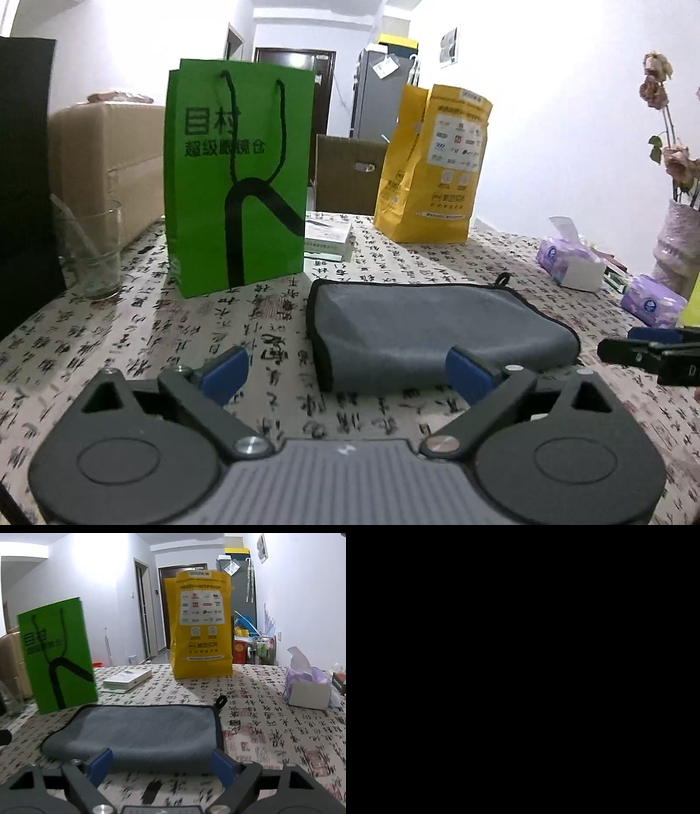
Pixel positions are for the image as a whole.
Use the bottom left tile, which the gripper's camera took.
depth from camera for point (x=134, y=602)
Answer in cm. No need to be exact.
334

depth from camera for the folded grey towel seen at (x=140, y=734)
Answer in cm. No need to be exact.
30

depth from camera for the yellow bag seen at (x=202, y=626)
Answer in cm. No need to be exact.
52

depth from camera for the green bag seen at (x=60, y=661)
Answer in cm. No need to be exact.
43

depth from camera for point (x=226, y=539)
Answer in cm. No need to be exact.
306

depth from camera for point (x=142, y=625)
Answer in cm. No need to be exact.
378

